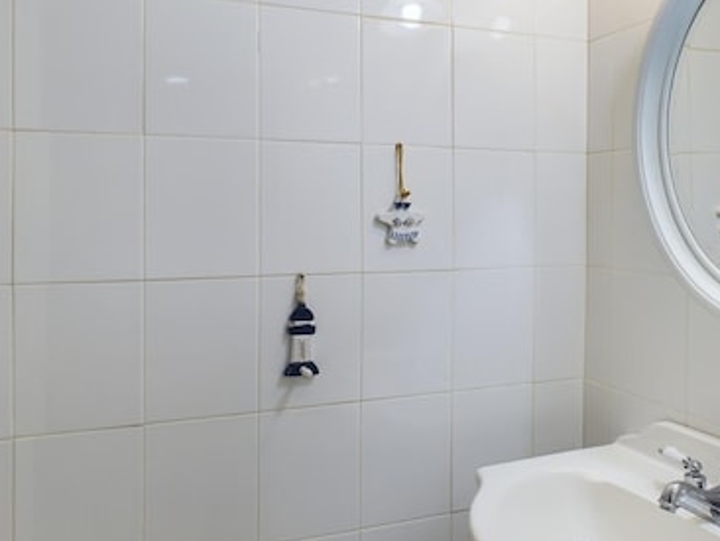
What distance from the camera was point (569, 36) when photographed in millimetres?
1409

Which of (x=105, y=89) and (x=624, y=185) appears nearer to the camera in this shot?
(x=105, y=89)

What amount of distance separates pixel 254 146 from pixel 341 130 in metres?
0.18

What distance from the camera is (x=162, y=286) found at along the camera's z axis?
3.73 feet

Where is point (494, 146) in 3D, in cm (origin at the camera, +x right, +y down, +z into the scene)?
(30, -28, 136)

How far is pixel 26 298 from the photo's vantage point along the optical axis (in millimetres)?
1063

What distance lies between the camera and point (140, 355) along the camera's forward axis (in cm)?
113

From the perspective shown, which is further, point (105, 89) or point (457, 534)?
point (457, 534)

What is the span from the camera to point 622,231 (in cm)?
136

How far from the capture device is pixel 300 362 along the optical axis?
1.21 m

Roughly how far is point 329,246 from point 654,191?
67 centimetres

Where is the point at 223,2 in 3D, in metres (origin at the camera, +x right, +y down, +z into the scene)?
(-0.26, -0.51, 1.13)

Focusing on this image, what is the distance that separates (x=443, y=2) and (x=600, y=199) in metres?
0.57

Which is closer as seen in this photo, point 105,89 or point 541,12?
point 105,89

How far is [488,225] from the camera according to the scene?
1368 millimetres

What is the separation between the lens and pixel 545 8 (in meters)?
1.38

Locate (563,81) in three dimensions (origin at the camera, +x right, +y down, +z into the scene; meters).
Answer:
(0.48, -0.44, 1.41)

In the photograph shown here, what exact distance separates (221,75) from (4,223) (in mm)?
452

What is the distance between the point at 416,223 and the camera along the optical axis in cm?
129

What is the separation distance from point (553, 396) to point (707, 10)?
88cm

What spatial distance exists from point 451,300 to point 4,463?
0.88 metres
